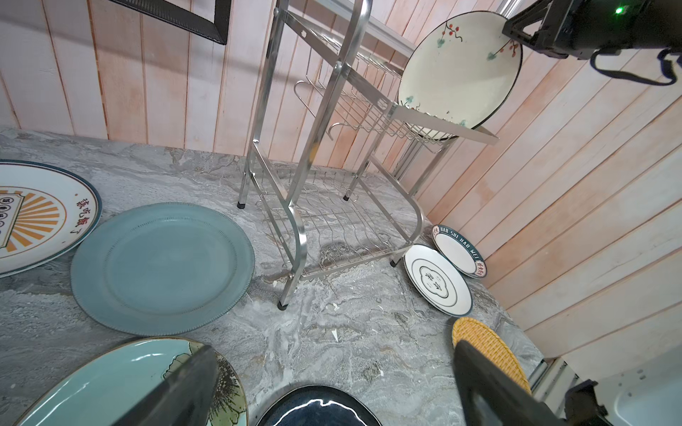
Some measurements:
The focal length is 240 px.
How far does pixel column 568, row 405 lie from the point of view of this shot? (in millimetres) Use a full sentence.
In camera coordinates, pixel column 568, row 405 has a depth of 389 millimetres.

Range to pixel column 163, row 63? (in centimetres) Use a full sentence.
Pixel column 163, row 63 appears at a camera distance of 46.9 centimetres.

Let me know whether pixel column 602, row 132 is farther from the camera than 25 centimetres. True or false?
true

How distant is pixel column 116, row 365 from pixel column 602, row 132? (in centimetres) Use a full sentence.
The Euclidean distance from pixel column 602, row 132 to pixel column 116, row 365 measures 99.4 centimetres.

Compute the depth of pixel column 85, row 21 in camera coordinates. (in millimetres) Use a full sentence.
Seen from the camera, pixel column 85, row 21 lies at a depth of 393 millimetres.

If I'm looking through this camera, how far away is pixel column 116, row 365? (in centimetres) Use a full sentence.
Pixel column 116, row 365 appears at a camera distance of 25.6 centimetres.

